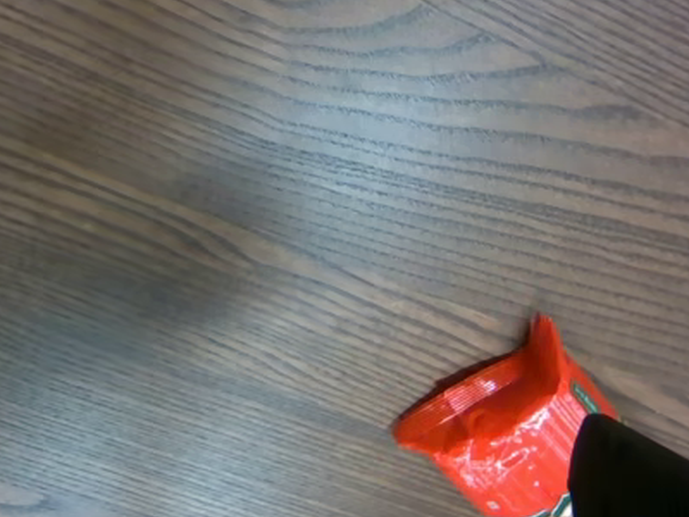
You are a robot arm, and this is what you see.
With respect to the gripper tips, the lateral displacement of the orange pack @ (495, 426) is 4.3 in right.
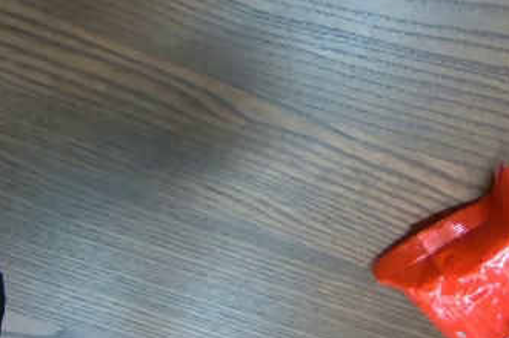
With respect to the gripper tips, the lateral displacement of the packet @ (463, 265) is 4.3 in right.
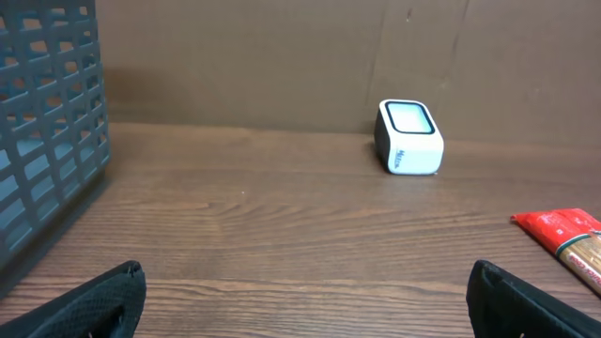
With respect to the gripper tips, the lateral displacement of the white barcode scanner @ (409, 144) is 6.6 in right.
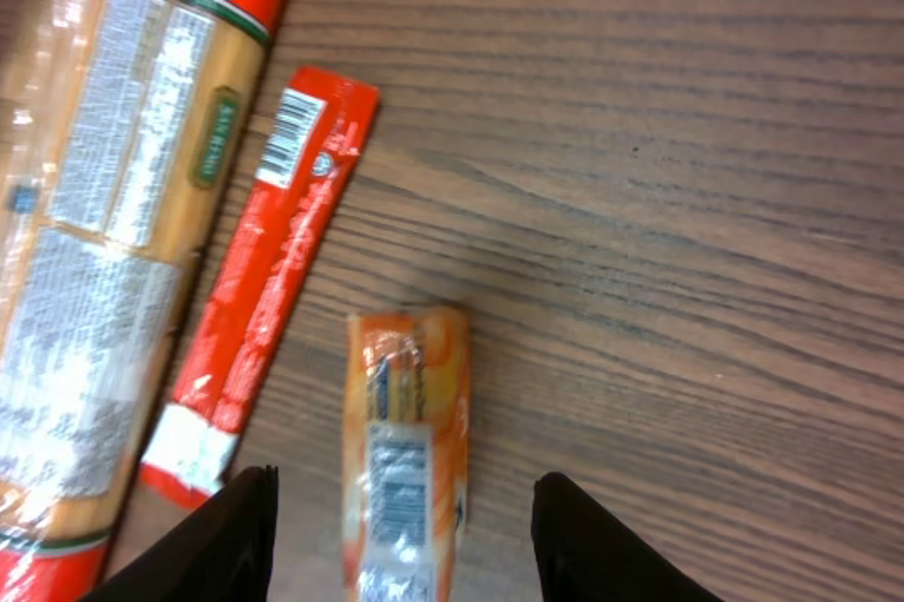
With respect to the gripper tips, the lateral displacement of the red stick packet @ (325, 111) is 1.1 in left.
